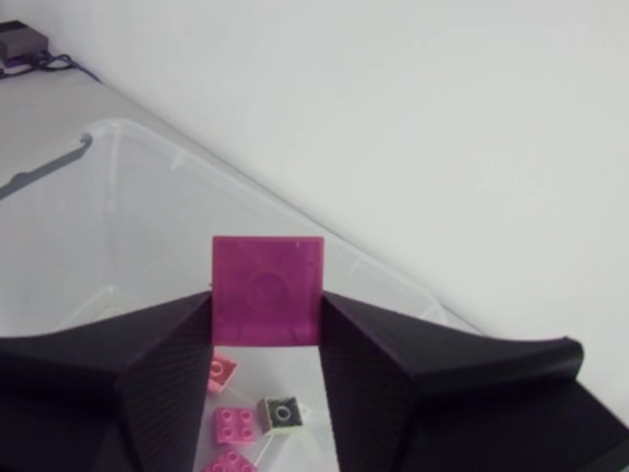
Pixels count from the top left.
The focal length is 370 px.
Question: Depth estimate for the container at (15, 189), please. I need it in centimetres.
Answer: 17.8 cm

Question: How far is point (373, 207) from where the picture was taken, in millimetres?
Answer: 515 mm

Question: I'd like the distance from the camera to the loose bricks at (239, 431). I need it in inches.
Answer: 10.5 in

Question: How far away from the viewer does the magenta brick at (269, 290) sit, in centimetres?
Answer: 10.0 cm

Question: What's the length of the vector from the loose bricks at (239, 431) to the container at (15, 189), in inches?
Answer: 9.9 in

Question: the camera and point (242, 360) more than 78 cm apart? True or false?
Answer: false

